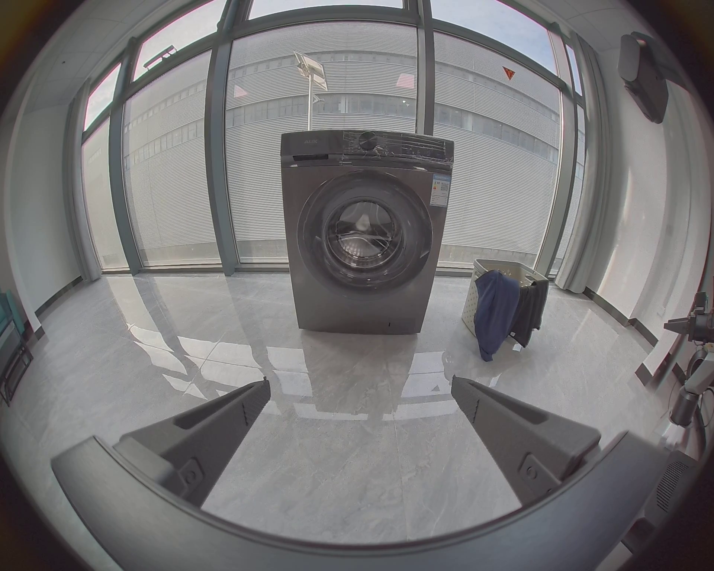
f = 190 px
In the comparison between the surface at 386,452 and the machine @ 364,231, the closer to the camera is the surface at 386,452.
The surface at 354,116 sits 106 cm from the camera.
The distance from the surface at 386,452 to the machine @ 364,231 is 74 cm.
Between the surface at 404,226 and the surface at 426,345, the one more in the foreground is the surface at 404,226.
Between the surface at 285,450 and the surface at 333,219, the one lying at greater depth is the surface at 333,219.
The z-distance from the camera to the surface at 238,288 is 128 cm.
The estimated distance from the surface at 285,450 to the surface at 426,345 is 71 cm.
